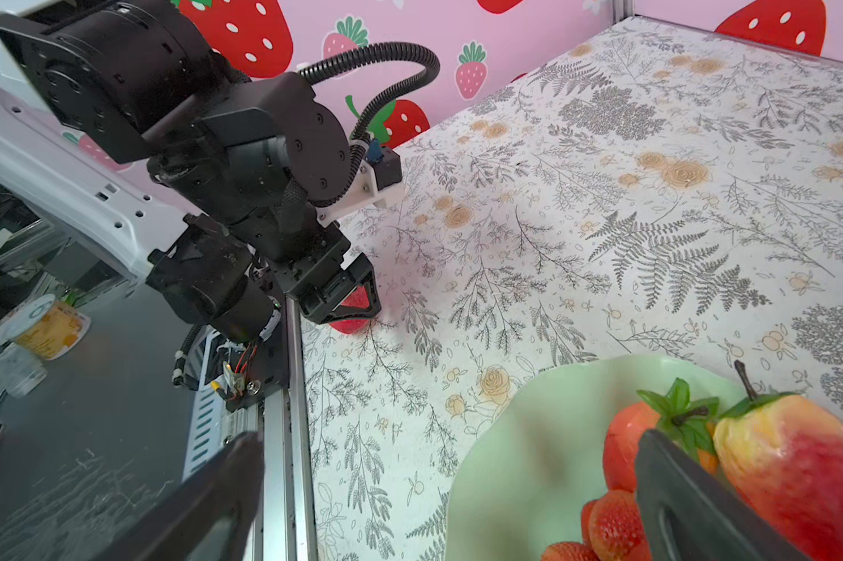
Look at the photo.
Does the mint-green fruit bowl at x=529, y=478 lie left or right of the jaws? right
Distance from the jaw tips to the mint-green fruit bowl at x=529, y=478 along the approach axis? 9.4 cm
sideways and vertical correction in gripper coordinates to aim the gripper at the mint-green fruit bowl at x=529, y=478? right by 5.5 cm and down by 15.8 cm
